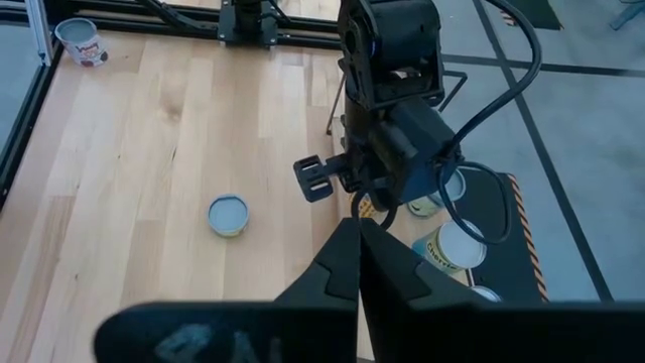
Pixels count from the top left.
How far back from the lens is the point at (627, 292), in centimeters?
Somewhere near 159.2 cm.
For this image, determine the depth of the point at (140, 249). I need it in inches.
It's about 19.6 in away.
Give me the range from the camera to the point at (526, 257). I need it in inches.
Approximately 61.0 in.
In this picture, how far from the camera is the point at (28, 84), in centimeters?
58.4 cm or so.
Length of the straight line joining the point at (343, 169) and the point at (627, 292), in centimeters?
It comes to 198.5 cm.
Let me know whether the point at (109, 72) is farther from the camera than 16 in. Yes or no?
yes
